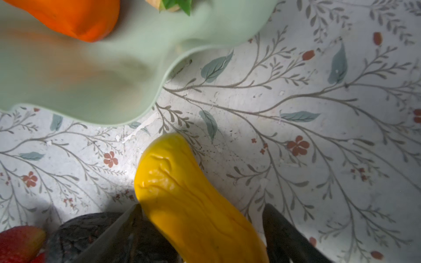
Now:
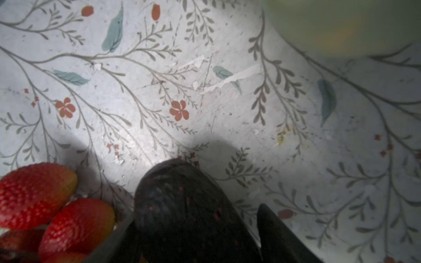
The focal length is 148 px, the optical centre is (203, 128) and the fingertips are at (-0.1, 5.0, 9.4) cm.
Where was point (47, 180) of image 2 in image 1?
[14, 241]
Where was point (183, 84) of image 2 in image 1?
[109, 139]
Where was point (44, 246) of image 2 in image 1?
out of view
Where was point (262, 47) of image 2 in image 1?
[156, 100]
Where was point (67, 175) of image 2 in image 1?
[33, 234]
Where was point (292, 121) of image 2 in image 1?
[191, 145]
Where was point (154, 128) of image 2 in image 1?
[95, 178]
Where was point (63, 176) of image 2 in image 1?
[30, 235]
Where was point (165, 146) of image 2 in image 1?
[106, 189]
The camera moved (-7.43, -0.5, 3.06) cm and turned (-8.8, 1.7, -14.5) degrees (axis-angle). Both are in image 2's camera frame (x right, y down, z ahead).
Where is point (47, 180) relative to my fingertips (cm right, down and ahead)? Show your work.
Match in image 1: (14, 241)
Lens distortion: small
Without the rotation = (14, 241) rotated by (8.8, -1.7, 14.5) degrees = (-2, 165)
Shift in x = -2 - 47 = -49 px
Pixels from centre = -2 - 203 = -205 px
Depth = (focal length * move right - pixels from centre * move ahead) / shift = (148 * (-7.43) - (-205) * 3.06) / (-49) = (-1099.64 - (-627.3)) / (-49) = -472.34 / (-49) = 9.6 cm
Right of the camera: about -10.1 cm
Down from the camera: about 3.2 cm
Offset = (right, down, depth) - fingertips = (-10.1, 3.2, 9.6) - (-0.1, 5.0, 9.4) = (-10.0, -1.8, 0.2) cm
Is that point where the fingertips would close? no
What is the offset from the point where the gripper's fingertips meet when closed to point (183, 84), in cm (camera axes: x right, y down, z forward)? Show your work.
Match in image 1: (109, 139)
Lens distortion: small
Without the rotation = (109, 139) rotated by (8.8, -1.7, 14.5) degrees = (105, 91)
Shift in x = 105 - 183 = -78 px
Pixels from centre = 105 - 203 = -98 px
Depth = (focal length * move right - pixels from centre * move ahead) / shift = (148 * (-7.43) - (-98) * 3.06) / (-78) = (-1099.64 - (-299.88)) / (-78) = -799.76 / (-78) = 10.3 cm
Right of the camera: about -1.4 cm
Down from the camera: about -2.9 cm
Offset = (right, down, depth) - fingertips = (-1.4, -2.9, 10.3) - (-0.1, 5.0, 9.4) = (-1.3, -7.9, 0.9) cm
Is that point where the fingertips would close? no
